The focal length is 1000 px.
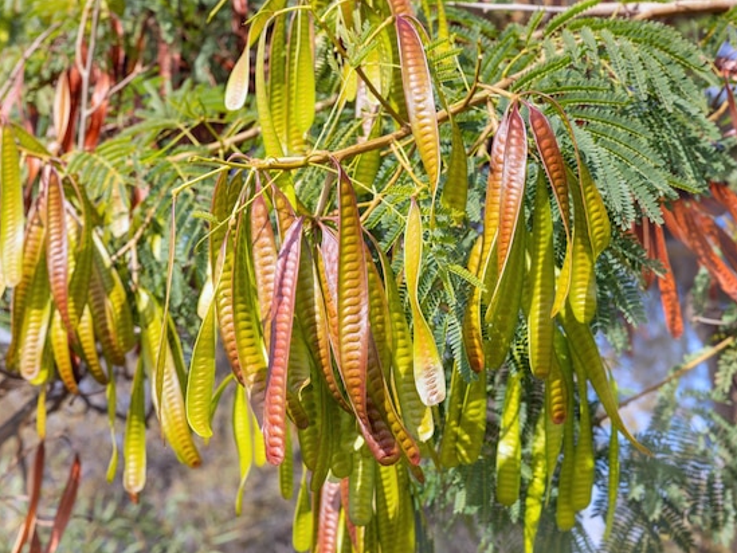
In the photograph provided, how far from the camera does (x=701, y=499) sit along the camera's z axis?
132cm

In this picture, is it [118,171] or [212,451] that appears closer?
[118,171]

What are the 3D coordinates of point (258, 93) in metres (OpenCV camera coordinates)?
(-0.08, -0.14, 0.75)

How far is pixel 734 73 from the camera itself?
3.53 ft

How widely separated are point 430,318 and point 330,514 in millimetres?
193

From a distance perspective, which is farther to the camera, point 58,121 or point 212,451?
point 212,451

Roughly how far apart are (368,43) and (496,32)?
447 mm

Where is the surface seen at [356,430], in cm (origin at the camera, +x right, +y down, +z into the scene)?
(-1, 10, 65)

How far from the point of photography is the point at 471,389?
733 millimetres

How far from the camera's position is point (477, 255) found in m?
0.66

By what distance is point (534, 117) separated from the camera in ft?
1.97

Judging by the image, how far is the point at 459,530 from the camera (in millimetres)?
1303

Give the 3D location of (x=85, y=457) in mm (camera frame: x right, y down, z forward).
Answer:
(-1084, 691, 3841)

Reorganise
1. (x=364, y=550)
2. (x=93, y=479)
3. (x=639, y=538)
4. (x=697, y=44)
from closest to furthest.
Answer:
(x=364, y=550) < (x=697, y=44) < (x=639, y=538) < (x=93, y=479)

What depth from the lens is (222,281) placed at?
622 mm

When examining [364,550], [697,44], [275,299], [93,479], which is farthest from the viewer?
[93,479]

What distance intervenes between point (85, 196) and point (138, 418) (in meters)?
0.22

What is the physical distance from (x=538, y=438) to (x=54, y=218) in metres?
0.47

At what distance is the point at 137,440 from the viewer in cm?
93

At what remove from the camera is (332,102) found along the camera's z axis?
1079mm

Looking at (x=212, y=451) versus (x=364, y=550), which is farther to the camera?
(x=212, y=451)

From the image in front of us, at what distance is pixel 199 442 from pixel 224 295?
2.61 m

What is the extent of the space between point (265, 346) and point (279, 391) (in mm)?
71
